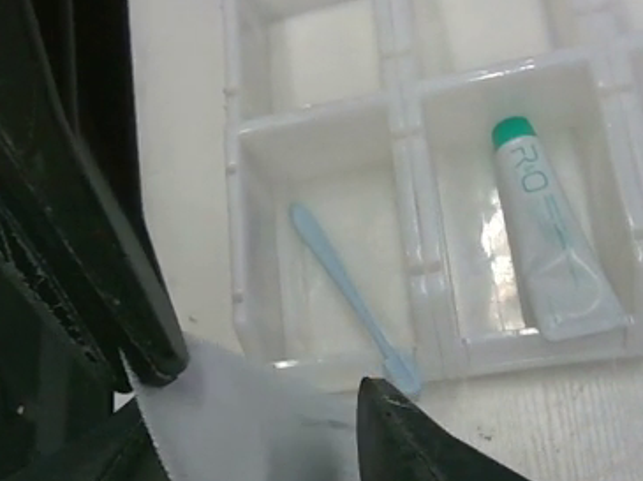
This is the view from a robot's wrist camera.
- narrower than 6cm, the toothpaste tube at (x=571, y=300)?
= yes
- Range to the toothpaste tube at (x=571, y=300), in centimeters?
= 40.6
